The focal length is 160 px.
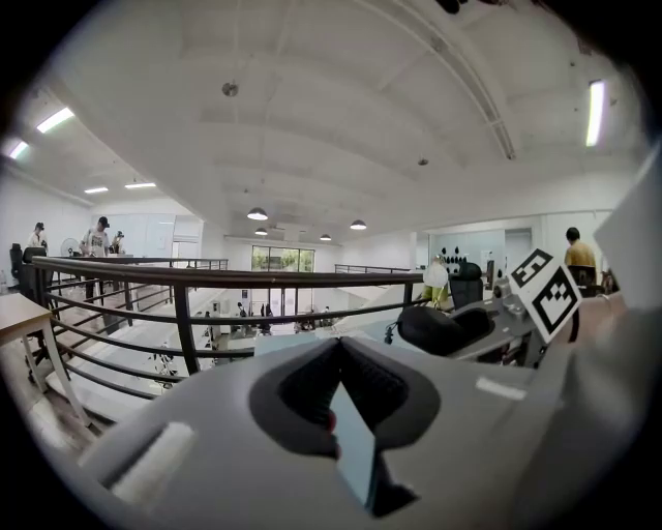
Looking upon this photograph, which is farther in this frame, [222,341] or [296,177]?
[222,341]

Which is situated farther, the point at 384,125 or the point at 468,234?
the point at 468,234

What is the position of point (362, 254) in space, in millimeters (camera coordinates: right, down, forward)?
(1119, -296, 6048)

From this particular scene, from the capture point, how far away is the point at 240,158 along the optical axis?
2970 mm

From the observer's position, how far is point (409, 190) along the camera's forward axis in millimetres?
4204

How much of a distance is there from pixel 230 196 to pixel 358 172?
4.115 meters

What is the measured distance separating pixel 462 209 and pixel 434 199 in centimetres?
82.2

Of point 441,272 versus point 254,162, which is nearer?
point 441,272

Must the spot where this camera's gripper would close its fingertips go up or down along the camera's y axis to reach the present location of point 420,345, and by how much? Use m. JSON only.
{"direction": "down", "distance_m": 0.047}

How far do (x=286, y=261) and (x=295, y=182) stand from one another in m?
3.315

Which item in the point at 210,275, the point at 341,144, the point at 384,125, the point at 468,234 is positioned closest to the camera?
the point at 210,275

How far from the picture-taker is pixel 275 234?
6.186m

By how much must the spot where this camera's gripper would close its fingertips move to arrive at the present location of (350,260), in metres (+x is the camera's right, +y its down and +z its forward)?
(0.662, -0.107, 6.362)

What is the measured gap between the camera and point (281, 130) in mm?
2430

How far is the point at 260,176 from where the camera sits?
3.668 m

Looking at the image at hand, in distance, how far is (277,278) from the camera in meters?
0.680

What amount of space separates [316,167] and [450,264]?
17.274ft

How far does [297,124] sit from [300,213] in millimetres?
3675

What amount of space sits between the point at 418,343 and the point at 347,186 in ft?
15.996

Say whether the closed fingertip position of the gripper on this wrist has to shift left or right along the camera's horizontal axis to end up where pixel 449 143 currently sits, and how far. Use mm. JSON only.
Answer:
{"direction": "right", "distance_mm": 2320}

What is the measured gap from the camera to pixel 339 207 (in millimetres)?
5541

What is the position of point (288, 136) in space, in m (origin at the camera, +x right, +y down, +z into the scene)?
(-0.931, -2.539, 2.570)

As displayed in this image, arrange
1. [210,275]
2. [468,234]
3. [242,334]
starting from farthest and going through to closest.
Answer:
[242,334]
[468,234]
[210,275]

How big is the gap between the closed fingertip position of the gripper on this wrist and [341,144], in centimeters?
376.1

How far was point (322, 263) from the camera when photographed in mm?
6592

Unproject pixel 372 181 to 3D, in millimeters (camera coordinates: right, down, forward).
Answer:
(1112, -2301, 4113)

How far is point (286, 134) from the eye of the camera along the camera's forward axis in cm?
251.2
